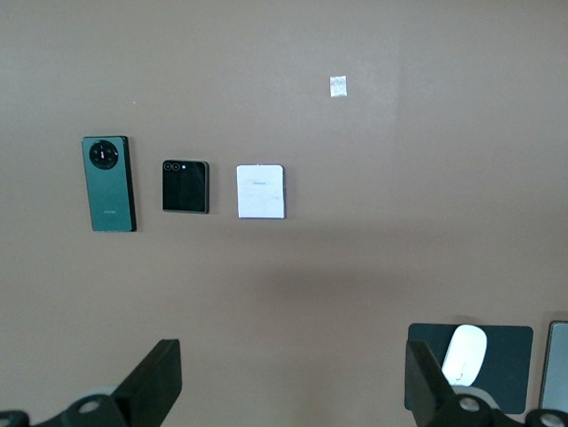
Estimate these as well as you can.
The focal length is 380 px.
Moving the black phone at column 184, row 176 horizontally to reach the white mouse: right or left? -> right
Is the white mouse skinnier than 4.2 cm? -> no
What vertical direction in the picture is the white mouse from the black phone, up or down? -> down
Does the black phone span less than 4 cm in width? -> no
